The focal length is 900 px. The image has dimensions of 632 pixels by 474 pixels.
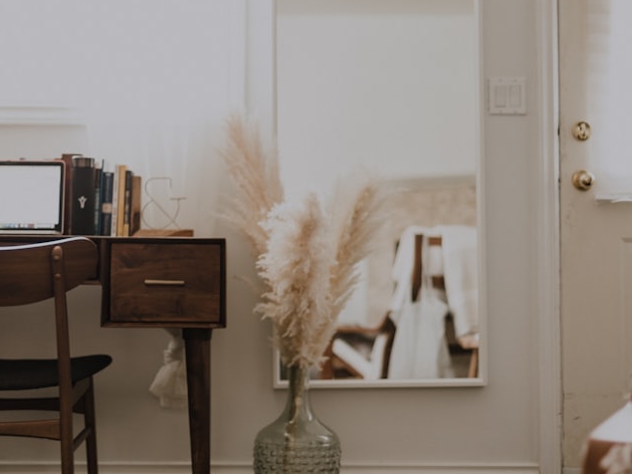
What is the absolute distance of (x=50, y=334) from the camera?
2659 mm

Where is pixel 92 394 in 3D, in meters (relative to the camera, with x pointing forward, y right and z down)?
(2.42, -0.61, 0.43)

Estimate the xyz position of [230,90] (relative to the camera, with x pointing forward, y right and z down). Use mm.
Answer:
(2641, -253, -434)

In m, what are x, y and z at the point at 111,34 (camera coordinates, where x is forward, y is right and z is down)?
(2.63, -0.60, -0.60)

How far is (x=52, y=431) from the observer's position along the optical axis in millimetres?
2081

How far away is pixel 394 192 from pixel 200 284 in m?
0.71

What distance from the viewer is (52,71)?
2.65 m

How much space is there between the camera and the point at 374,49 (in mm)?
2698

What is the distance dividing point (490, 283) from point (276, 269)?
2.40 ft

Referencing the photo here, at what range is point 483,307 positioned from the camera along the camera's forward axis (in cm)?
269

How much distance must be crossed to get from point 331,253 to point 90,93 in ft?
2.88

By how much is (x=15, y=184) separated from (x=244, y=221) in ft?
2.12

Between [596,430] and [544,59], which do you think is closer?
[596,430]

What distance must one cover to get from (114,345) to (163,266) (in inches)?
21.2

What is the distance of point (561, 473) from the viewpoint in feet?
8.79

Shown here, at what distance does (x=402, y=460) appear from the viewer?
2.69 meters

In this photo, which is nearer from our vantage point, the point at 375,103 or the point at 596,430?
the point at 596,430

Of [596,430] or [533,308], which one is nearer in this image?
[596,430]

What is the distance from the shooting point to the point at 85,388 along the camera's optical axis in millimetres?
2321

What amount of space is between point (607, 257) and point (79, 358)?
1.55 metres

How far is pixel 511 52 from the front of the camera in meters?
2.72
